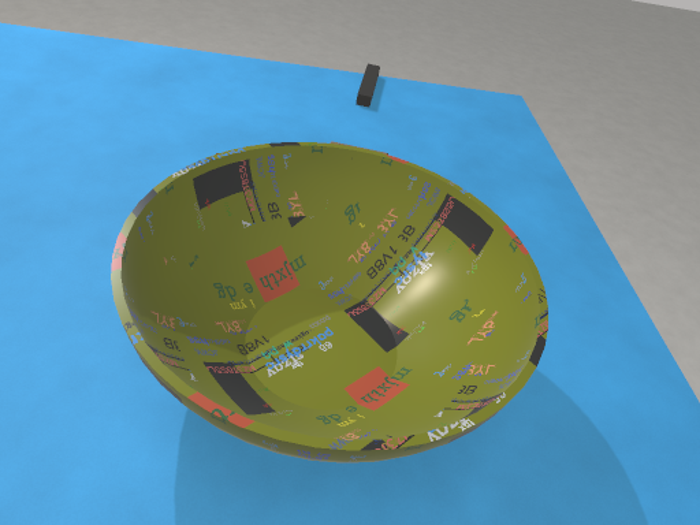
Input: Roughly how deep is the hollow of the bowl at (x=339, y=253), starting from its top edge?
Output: around 0.061 meters
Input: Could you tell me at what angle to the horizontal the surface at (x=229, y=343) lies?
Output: around 36°
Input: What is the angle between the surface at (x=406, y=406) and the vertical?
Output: around 51°
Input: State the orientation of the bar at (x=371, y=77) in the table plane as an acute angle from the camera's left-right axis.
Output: around 81°
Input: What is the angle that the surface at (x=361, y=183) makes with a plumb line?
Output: around 27°
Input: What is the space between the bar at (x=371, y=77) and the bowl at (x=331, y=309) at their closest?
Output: around 0.194 meters
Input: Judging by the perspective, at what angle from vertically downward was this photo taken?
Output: around 48°
